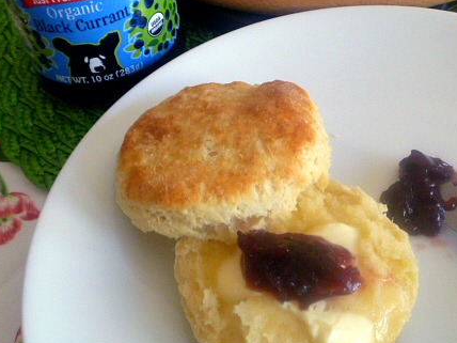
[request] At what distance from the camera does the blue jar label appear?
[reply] ~30.5 cm.
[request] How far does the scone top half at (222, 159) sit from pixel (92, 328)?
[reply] ~6.5 cm.
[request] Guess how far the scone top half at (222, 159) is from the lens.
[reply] ~26.2 cm.
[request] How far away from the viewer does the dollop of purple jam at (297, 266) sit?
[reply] ~24.4 cm.
